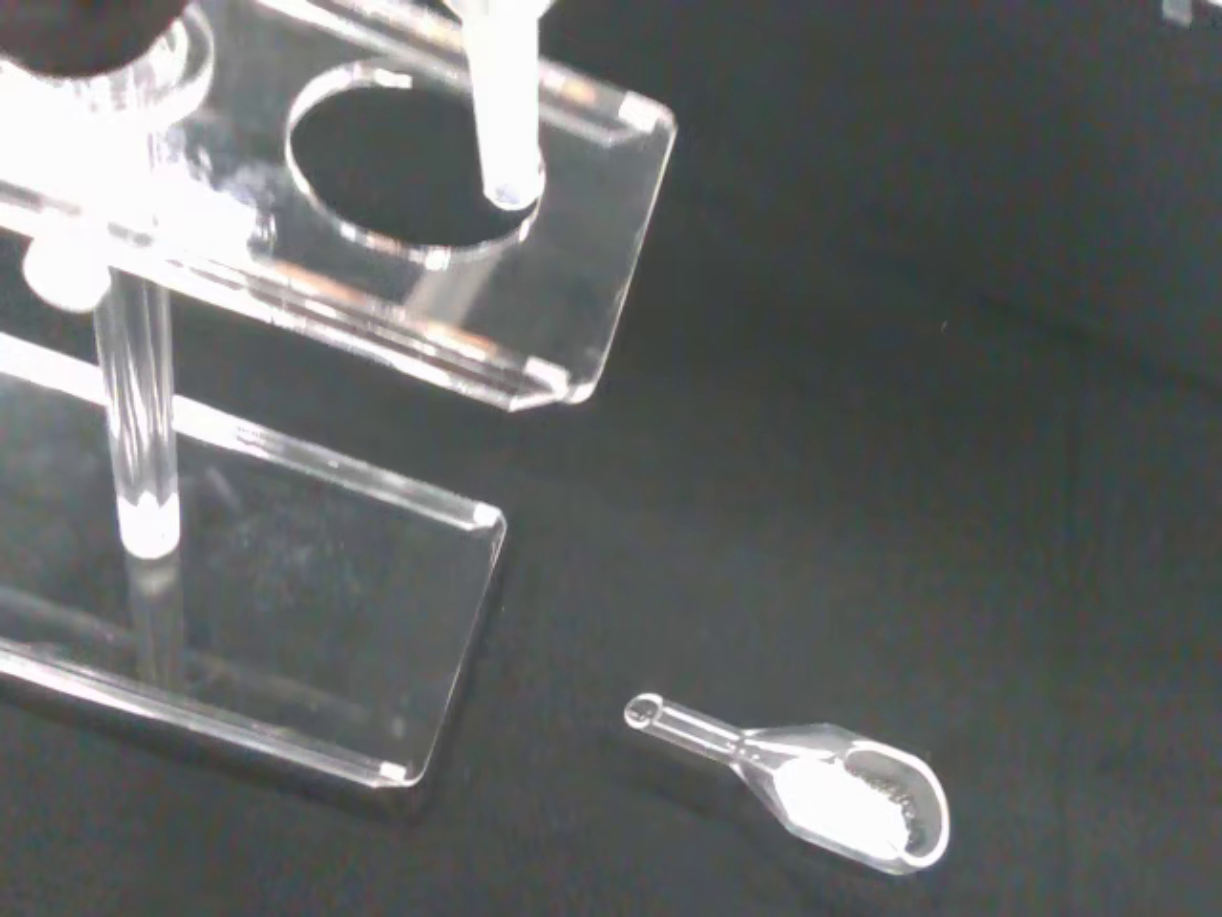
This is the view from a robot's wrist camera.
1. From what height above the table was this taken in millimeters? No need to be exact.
~341mm
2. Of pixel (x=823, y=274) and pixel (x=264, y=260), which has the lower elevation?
pixel (x=823, y=274)
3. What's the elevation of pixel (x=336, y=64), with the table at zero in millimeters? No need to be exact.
~186mm
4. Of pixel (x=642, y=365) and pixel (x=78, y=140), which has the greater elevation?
pixel (x=78, y=140)
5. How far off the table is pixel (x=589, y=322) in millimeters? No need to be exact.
~187mm
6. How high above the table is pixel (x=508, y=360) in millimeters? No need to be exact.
~184mm
